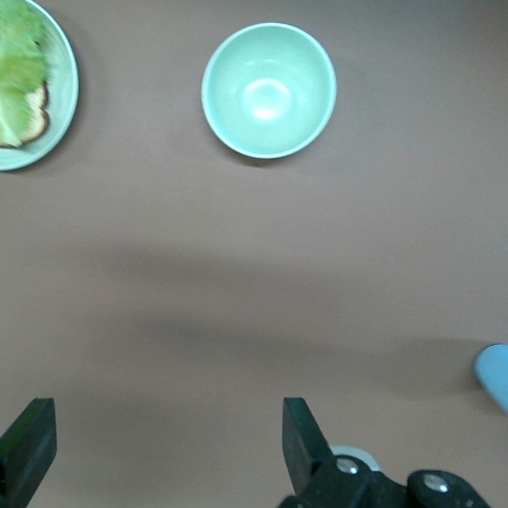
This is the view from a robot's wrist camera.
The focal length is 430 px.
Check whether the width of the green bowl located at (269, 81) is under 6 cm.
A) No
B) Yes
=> A) No
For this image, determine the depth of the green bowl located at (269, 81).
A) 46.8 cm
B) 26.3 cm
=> A) 46.8 cm
